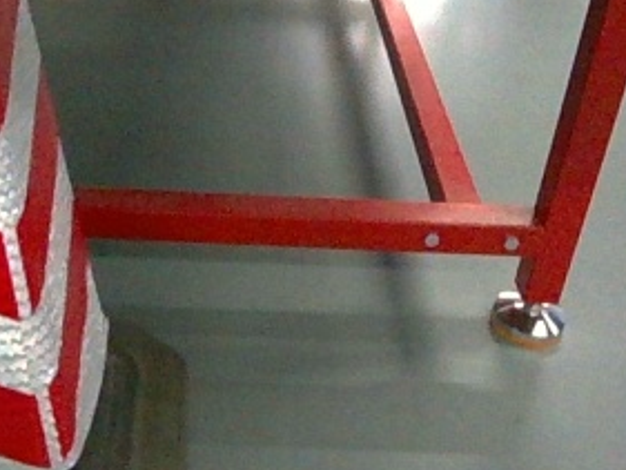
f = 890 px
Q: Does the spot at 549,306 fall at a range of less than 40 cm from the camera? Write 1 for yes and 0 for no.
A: 0
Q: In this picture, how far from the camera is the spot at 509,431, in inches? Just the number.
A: 34.5
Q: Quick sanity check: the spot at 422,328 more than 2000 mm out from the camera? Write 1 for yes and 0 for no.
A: 0
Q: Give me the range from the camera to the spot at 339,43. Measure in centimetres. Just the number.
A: 161.8
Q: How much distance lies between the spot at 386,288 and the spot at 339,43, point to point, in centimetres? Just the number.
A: 71.6
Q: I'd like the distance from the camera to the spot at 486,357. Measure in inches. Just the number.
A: 37.5
